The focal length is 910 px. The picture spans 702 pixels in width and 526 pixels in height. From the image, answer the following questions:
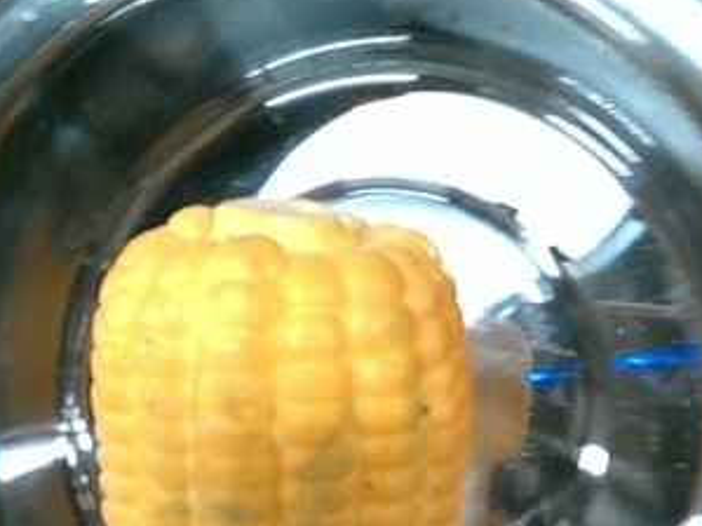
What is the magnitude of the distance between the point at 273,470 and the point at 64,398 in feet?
0.533

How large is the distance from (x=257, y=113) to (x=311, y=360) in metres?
0.151

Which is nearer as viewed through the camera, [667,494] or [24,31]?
[24,31]

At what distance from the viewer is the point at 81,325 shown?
0.248 m

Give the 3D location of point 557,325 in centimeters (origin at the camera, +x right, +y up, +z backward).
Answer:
(5.7, -1.8, -25.1)

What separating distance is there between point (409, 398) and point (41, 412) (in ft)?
0.555

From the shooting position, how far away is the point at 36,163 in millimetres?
224

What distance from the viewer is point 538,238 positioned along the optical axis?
0.250 m

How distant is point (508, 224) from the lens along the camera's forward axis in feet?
0.829

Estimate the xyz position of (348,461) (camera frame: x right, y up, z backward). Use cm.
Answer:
(0.0, -2.3, -10.3)

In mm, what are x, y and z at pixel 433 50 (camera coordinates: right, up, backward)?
(20, 51, -227)

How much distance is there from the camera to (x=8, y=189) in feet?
0.729

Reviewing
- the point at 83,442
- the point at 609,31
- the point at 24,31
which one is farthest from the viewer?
the point at 83,442

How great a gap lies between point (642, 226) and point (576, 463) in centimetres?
7.1

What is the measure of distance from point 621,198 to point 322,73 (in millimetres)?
81

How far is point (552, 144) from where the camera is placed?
236 millimetres

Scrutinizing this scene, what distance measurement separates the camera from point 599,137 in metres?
0.222

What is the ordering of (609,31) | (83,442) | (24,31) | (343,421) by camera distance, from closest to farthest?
1. (343,421)
2. (609,31)
3. (24,31)
4. (83,442)

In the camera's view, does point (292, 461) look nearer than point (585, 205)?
Yes

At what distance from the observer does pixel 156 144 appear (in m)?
0.241

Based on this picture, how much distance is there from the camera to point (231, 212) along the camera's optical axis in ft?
0.383

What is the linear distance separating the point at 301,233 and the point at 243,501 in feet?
0.108
